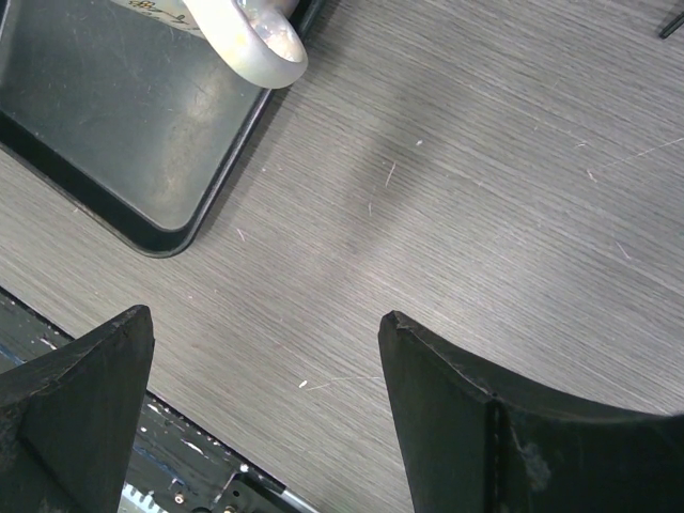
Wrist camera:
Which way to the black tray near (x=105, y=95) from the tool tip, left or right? left
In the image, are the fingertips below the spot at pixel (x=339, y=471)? no
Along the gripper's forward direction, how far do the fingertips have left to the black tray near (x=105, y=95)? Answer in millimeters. 235
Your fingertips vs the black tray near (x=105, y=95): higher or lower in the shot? lower
